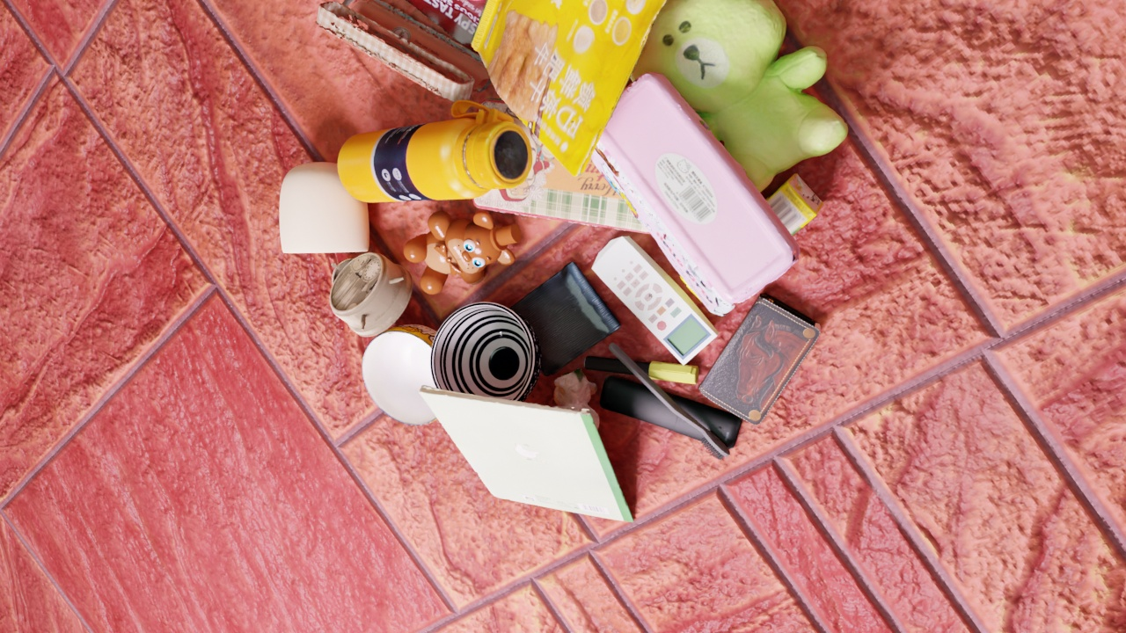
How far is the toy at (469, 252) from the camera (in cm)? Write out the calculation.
Edge pixels: (403, 254), (514, 254)
Real size ≈ 11.9 cm
Size in the image = 514 − 403 = 111 px
Focal length ≈ 810 px
Distance = focal length × real size ÷ size in the image = 810 × 11.9 ÷ 111 = 86.8 cm
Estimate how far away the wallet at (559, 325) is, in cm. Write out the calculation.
Edge pixels: (541, 371), (616, 317)
Real size ≈ 10.0 cm
Size in the image = √((616 − 541)² + (371 − 317)²) = 92 px
Distance = focal length × real size ÷ size in the image = 810 × 10.0 ÷ 92 = 88.0 cm
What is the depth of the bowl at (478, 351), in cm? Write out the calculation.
Edge pixels: (430, 356), (540, 356)
Real size ≈ 11.8 cm
Size in the image = 540 − 430 = 110 px
Distance = focal length × real size ÷ size in the image = 810 × 11.8 ÷ 110 = 86.9 cm
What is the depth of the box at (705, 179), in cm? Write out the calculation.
Edge pixels: (620, 99), (764, 289)
Real size ≈ 20.3 cm
Size in the image = √((764 − 620)² + (289 − 99)²) = 238 px
Distance = focal length × real size ÷ size in the image = 810 × 20.3 ÷ 238 = 69.1 cm
